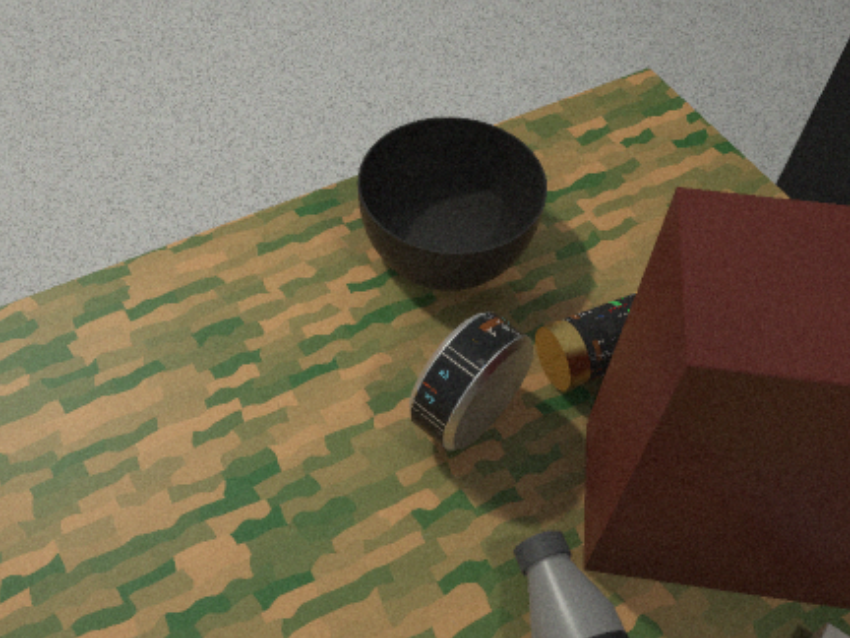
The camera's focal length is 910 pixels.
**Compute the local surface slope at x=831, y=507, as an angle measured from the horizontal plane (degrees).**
About 90 deg.

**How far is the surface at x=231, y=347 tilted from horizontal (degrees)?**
About 0 deg.

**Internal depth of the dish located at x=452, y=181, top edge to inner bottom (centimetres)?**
About 5.3 cm.

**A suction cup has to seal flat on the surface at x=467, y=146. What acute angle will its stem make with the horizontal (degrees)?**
About 9 deg.

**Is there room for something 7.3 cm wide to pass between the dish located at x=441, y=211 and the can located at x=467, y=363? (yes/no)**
No.

